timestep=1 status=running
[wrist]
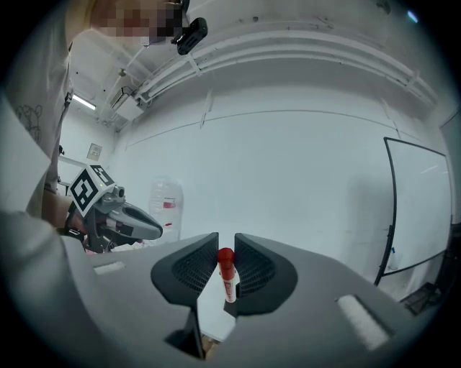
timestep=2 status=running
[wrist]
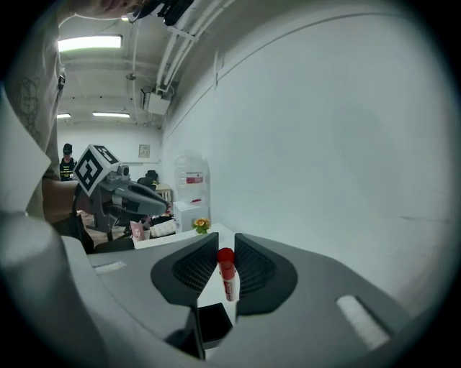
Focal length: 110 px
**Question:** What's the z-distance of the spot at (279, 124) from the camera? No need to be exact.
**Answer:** 49 centimetres

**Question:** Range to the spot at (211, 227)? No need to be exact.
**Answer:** 78 centimetres

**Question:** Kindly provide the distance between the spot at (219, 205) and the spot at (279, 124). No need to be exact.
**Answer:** 74 centimetres

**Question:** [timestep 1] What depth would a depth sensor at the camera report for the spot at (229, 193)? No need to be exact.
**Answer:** 93 centimetres

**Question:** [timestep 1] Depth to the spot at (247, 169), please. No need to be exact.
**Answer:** 91 centimetres

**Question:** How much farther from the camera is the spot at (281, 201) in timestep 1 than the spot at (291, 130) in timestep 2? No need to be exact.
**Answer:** 32 centimetres

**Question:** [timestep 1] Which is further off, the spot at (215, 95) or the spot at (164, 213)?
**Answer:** The spot at (215, 95)

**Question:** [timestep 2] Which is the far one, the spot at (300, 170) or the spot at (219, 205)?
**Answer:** The spot at (219, 205)

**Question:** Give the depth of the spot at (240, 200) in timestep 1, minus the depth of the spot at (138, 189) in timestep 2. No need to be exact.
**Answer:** 69 centimetres

